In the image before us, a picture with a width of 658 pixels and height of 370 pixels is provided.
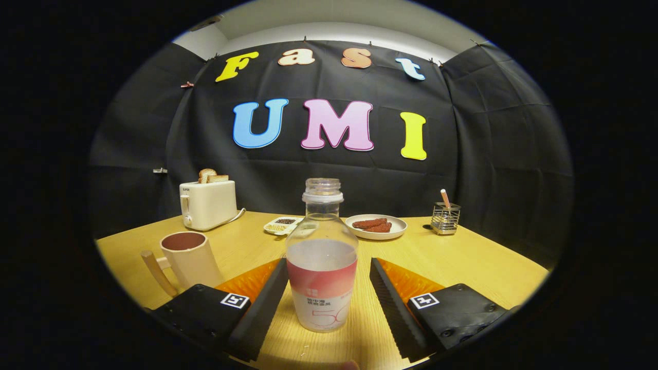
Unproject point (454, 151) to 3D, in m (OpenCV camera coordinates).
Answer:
(0.667, -0.252, 0.732)

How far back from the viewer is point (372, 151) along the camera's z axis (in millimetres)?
749

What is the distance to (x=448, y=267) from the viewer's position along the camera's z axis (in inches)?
9.93

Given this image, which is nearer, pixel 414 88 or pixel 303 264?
pixel 303 264

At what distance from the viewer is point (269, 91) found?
0.735m

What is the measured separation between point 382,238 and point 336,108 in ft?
2.292

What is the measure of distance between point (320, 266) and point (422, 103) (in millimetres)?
1002

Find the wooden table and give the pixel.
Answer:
[472,257]

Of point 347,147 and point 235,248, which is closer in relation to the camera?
point 235,248

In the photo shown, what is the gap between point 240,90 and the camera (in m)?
0.736

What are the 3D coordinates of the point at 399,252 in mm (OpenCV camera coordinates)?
(155, 166, 353)

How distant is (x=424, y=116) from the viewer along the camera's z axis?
0.722 metres

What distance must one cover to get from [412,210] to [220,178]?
0.857m

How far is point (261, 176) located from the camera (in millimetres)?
783

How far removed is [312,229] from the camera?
125 millimetres

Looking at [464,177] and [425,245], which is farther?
[464,177]

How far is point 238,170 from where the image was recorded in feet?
2.581
